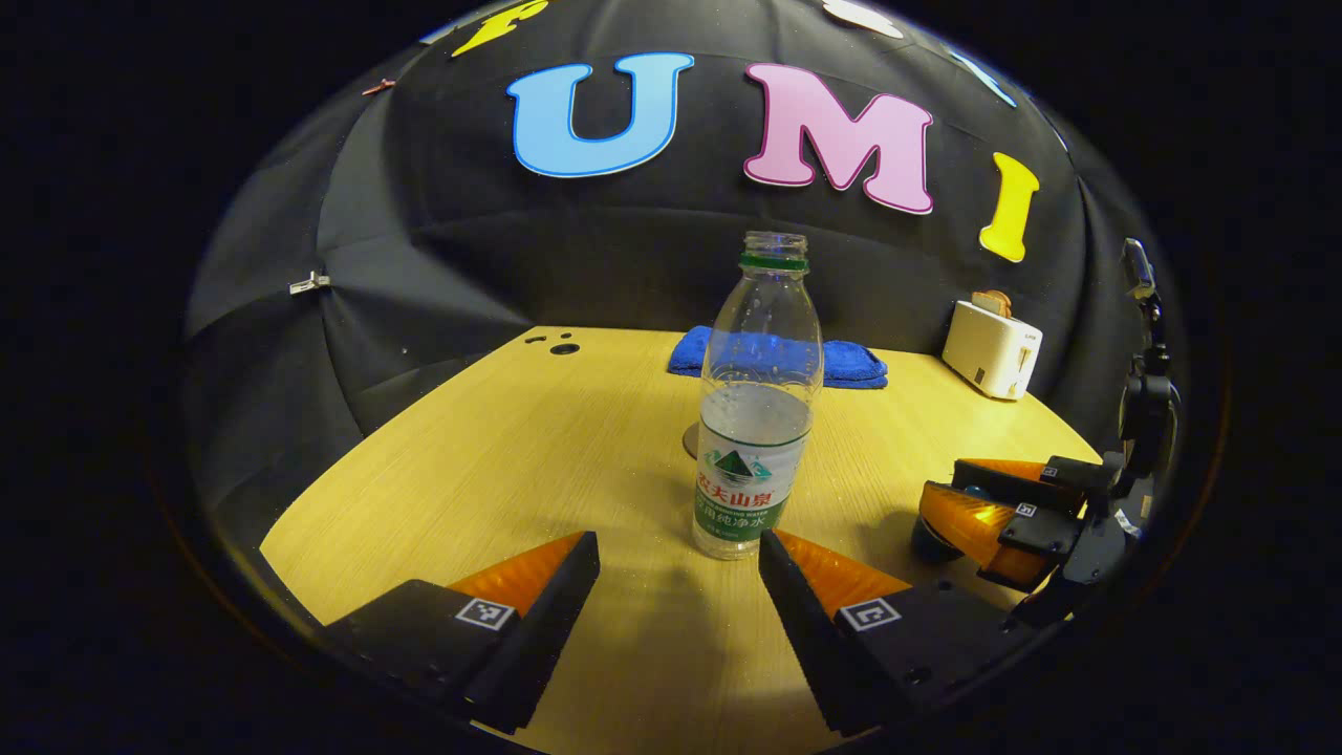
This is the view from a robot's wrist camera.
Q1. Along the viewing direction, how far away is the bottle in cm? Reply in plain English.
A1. 14.6 cm or so.

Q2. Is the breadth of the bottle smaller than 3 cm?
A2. No.

